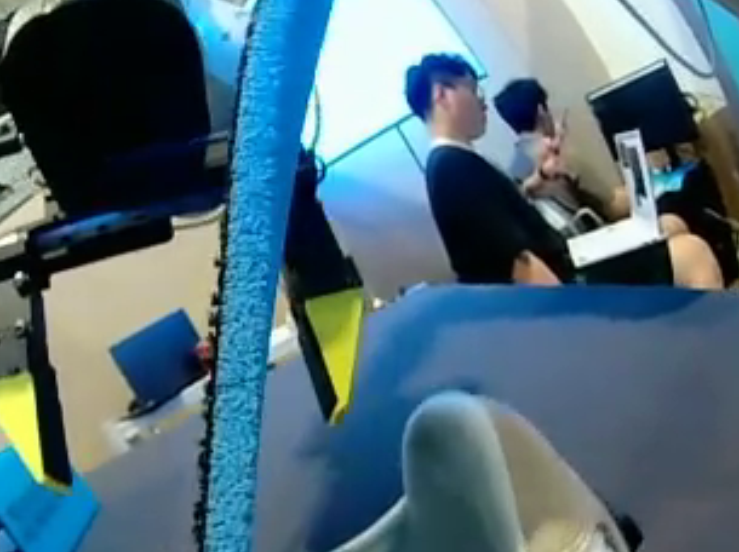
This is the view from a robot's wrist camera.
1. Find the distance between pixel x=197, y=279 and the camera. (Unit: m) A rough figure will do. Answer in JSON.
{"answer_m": 2.3}
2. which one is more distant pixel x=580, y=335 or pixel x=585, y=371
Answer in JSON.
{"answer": "pixel x=580, y=335"}
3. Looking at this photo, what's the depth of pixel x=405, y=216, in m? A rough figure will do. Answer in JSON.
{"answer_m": 2.1}
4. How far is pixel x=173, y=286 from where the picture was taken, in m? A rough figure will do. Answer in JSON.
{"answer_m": 2.3}
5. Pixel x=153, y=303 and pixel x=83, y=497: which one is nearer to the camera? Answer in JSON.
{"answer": "pixel x=83, y=497"}
